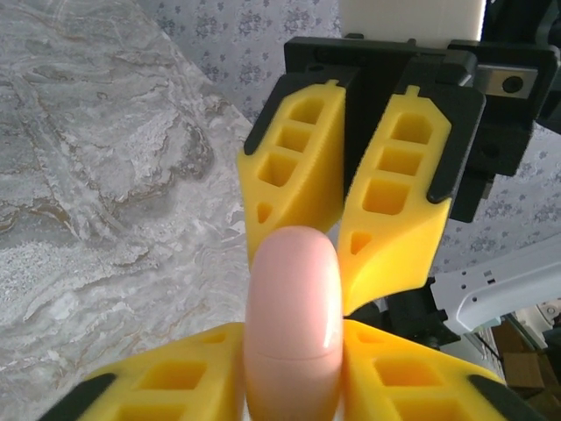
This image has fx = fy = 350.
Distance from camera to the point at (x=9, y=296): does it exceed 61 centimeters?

no

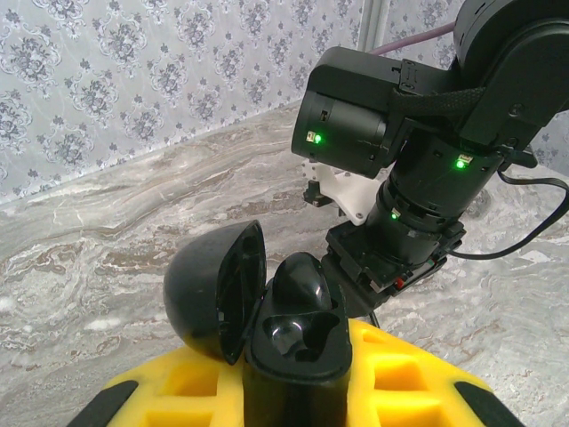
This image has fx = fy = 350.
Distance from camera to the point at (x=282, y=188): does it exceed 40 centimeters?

yes

